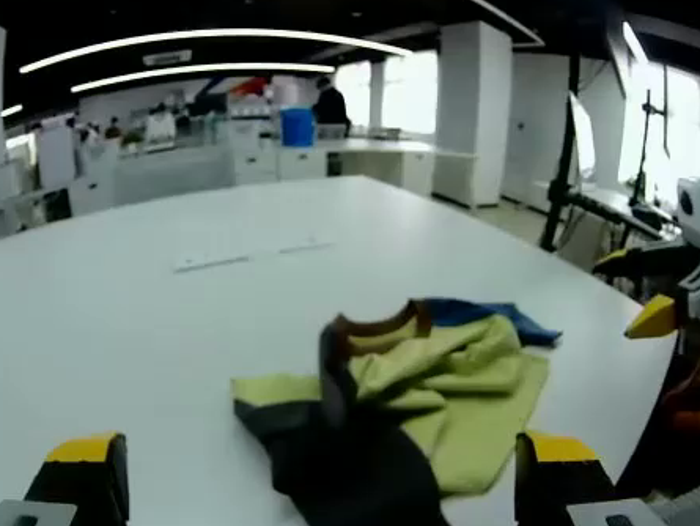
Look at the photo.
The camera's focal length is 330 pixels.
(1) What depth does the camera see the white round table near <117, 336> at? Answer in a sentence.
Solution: The camera sees the white round table near <117, 336> at a depth of 32.4 cm.
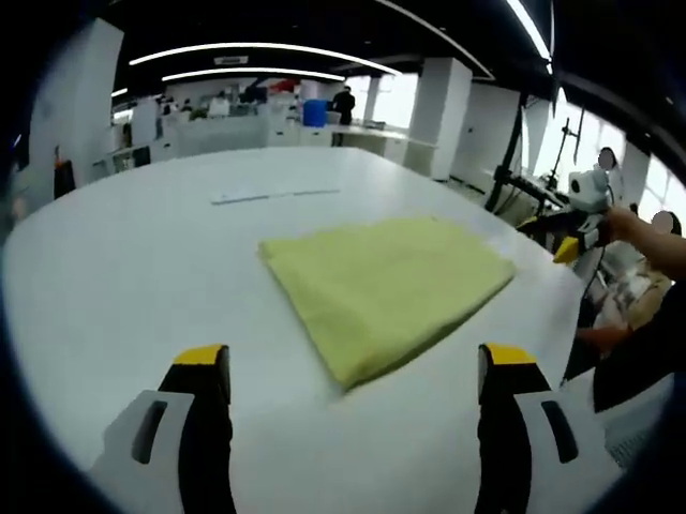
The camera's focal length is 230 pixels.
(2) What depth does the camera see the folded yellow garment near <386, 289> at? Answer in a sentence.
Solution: The camera sees the folded yellow garment near <386, 289> at a depth of 26.6 cm.
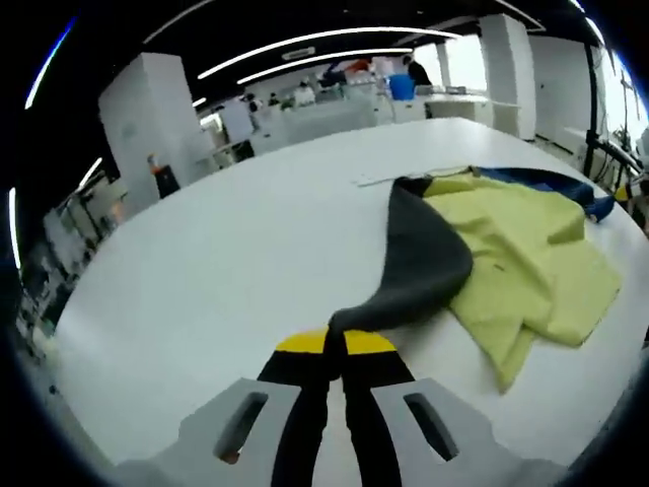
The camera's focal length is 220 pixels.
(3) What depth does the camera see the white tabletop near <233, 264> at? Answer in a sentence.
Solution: The camera sees the white tabletop near <233, 264> at a depth of 33.1 cm.
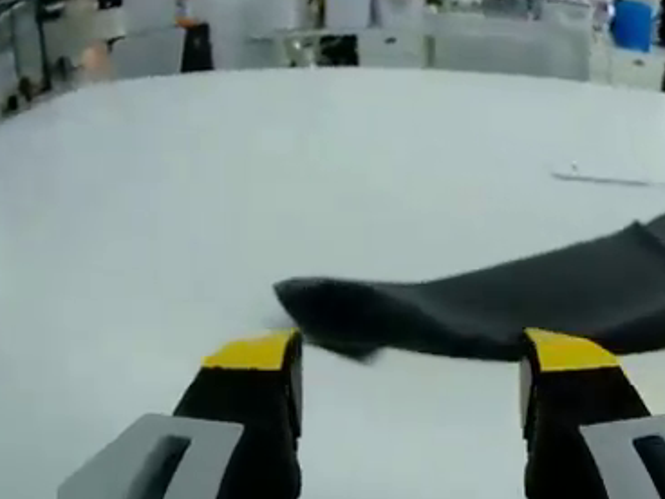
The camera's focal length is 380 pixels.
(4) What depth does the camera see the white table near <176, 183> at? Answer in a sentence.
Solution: The camera sees the white table near <176, 183> at a depth of 44.9 cm.
